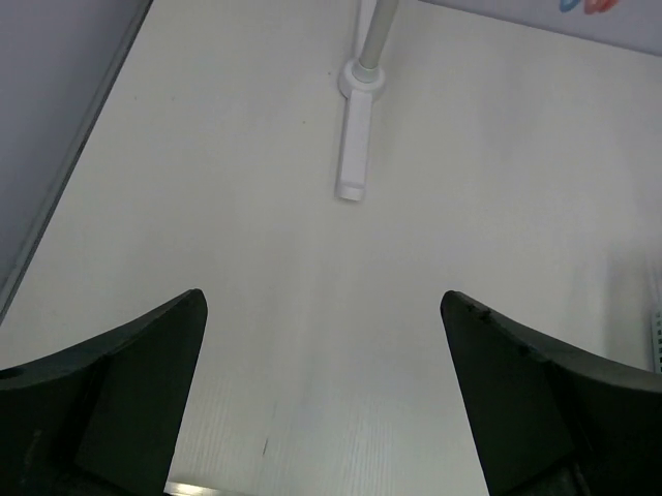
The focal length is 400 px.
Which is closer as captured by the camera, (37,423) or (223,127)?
(37,423)

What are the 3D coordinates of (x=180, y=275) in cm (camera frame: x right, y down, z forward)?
(-16.6, 2.6, 44.0)

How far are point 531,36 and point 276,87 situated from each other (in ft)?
1.399

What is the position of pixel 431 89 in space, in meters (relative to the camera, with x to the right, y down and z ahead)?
(0.143, -0.234, 0.578)

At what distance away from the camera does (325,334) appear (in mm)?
436

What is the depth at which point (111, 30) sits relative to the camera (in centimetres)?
55.3

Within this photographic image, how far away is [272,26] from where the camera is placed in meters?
0.584

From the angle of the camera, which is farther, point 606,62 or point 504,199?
point 606,62

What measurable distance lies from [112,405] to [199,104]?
0.505 metres

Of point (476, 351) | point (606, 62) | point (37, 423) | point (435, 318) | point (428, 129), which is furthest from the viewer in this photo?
point (606, 62)

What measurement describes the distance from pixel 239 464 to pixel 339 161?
0.350 meters

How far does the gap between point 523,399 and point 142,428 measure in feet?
0.304

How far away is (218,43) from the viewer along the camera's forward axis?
0.560m

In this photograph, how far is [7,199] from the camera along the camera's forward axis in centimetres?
43.5

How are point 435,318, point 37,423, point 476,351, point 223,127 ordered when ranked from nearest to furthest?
point 37,423, point 476,351, point 435,318, point 223,127

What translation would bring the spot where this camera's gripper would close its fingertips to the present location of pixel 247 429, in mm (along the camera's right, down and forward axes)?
(-81, 155, 245)

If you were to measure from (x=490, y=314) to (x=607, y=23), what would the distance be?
72.9 cm

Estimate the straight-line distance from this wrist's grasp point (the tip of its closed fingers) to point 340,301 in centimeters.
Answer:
30.4

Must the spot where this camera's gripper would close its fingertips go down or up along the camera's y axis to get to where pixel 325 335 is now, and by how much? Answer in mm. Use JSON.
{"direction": "down", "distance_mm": 71}

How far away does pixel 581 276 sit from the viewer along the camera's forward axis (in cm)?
49.8

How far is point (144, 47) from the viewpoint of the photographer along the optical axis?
0.544 meters

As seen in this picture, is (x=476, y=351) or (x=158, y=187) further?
(x=158, y=187)

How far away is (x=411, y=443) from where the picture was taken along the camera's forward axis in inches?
16.02

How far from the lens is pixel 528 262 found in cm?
49.6

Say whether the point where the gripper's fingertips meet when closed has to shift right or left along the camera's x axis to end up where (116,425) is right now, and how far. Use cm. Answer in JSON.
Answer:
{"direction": "left", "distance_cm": 4.6}

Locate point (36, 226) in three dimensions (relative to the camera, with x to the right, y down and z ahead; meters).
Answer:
(-0.343, -0.029, 0.462)

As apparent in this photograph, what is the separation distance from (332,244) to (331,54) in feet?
0.969
